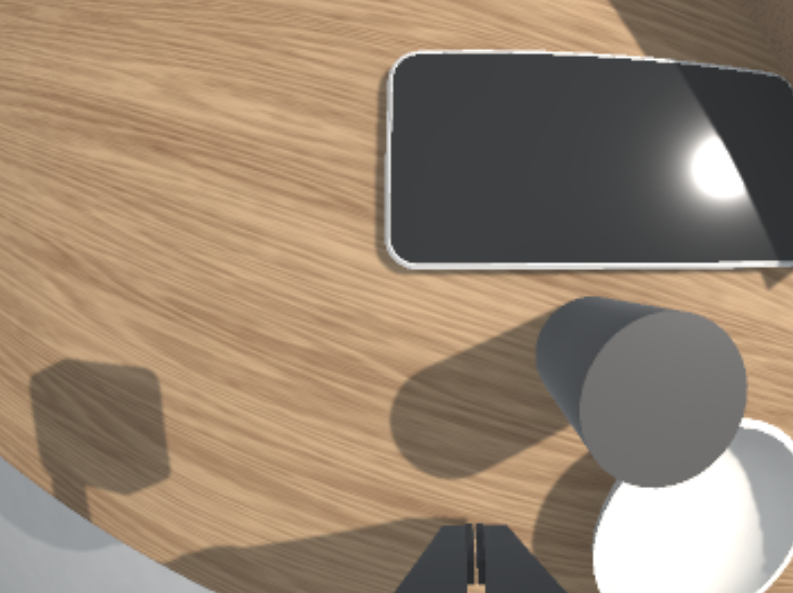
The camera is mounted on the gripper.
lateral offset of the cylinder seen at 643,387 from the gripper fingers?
Roughly 3 cm to the right for the cylinder seen at 643,387.
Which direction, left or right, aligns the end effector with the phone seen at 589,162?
Right, I think.
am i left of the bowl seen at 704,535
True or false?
True.
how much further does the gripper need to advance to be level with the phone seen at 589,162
About 1 cm along the axis.
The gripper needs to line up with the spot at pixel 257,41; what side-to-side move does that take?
That's 8 cm to the left.
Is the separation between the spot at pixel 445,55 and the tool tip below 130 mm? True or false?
False.
